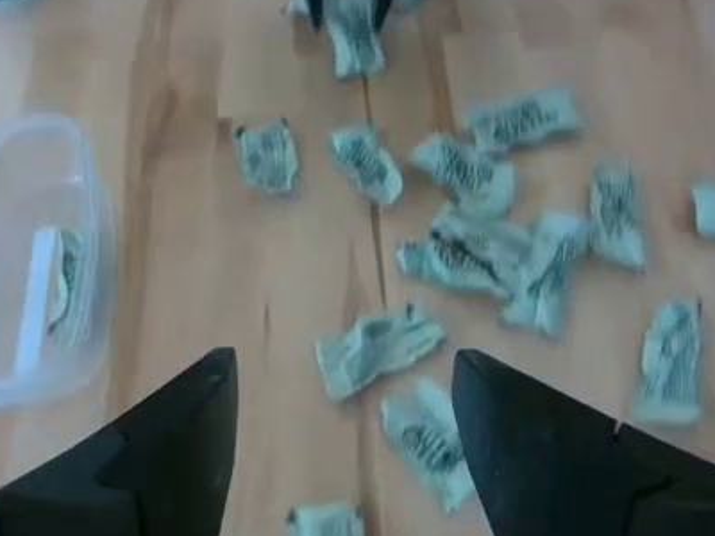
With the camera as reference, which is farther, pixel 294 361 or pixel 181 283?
pixel 181 283

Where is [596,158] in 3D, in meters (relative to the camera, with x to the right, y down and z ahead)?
(0.115, -0.053, 0.295)

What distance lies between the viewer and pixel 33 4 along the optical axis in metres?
0.386

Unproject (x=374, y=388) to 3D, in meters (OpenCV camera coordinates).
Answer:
(0.007, 0.052, 0.251)

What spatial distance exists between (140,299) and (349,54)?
18.3 cm

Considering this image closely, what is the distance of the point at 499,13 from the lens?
1.131 feet

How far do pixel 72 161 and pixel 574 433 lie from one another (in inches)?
12.76

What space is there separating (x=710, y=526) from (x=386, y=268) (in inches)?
8.88

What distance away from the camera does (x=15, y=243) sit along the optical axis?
0.977 feet

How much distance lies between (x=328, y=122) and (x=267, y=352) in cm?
13.4

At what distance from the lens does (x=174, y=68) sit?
348 millimetres

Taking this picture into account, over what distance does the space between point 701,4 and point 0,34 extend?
0.435 m

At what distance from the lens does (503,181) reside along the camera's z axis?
288 mm

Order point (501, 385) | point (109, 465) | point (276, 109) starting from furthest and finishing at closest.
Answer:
point (276, 109) → point (501, 385) → point (109, 465)

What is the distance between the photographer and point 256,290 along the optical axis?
0.907ft

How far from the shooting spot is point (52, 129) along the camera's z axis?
33.3 centimetres

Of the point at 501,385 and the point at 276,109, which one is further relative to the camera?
the point at 276,109

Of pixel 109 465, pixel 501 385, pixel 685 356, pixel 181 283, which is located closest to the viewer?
pixel 109 465

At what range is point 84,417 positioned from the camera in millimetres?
253

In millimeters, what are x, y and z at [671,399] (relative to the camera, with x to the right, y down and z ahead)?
(121, 51, 238)

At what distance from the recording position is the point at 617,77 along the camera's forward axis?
317mm

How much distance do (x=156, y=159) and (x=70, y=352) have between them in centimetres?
11.7

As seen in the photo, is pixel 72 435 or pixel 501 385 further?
pixel 72 435
